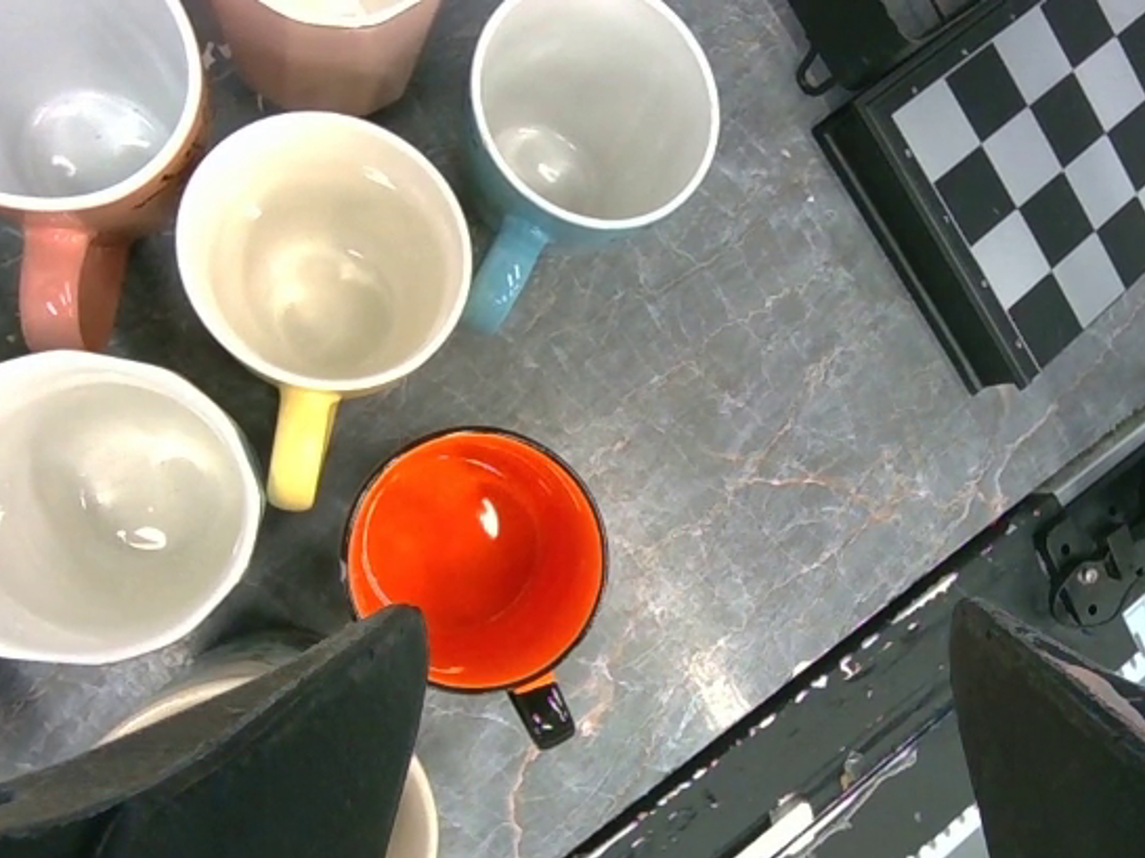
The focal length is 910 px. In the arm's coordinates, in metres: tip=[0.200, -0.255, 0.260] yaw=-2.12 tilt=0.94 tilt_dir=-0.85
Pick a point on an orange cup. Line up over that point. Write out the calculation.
Orange cup: at (474, 525)
Spot straight below the gripper: (480, 553)
Offset right in the picture ≈ -0.002 m
Offset up in the picture ≈ 0.011 m
Picture right, in the arm's axes = (cos(yaw), sin(yaw)) = (cos(-2.12), sin(-2.12)) = (-0.522, -0.853)
Picture up, in the arm's axes = (-sin(yaw), cos(yaw)) = (0.853, -0.522)
Move = offset right × picture right + offset up × picture up = -0.002 × (-0.522, -0.853) + 0.011 × (0.853, -0.522) = (0.010, -0.004) m
Goal = tip + move = (0.200, -0.255) + (0.010, -0.004) = (0.210, -0.259) m
Length of the move = √(0.010² + (-0.004)²) = 0.011 m
Already lined up (within 0.02 m)? 0.011 < 0.02, so yes
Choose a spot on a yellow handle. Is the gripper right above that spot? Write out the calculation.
Yellow handle: at (307, 408)
Spot straight below the gripper: (480, 553)
Offset right in the picture ≈ -0.060 m
Offset up in the picture ≈ 0.049 m
Picture right, in the arm's axes = (cos(yaw), sin(yaw)) = (cos(-2.12), sin(-2.12)) = (-0.522, -0.853)
Picture up, in the arm's axes = (-sin(yaw), cos(yaw)) = (0.853, -0.522)
Move = offset right × picture right + offset up × picture up = -0.060 × (-0.522, -0.853) + 0.049 × (0.853, -0.522) = (0.073, 0.026) m
Goal = tip + move = (0.200, -0.255) + (0.073, 0.026) = (0.273, -0.229) m
Length of the move = √(0.073² + 0.026²) = 0.077 m
Lined up (within 0.02 m)? 0.077 ≥ 0.02, so no
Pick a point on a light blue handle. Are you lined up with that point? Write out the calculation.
Light blue handle: at (516, 246)
Spot straight below the gripper: (480, 553)
Offset right in the picture ≈ 0.004 m
Offset up in the picture ≈ 0.103 m
Picture right, in the arm's axes = (cos(yaw), sin(yaw)) = (cos(-2.12), sin(-2.12)) = (-0.522, -0.853)
Picture up, in the arm's axes = (-sin(yaw), cos(yaw)) = (0.853, -0.522)
Move = offset right × picture right + offset up × picture up = 0.004 × (-0.522, -0.853) + 0.103 × (0.853, -0.522) = (0.086, -0.057) m
Goal = tip + move = (0.200, -0.255) + (0.086, -0.057) = (0.286, -0.312) m
Length of the move = √(0.086² + (-0.057)²) = 0.103 m
Lined up (within 0.02 m)? 0.103 ≥ 0.02, so no
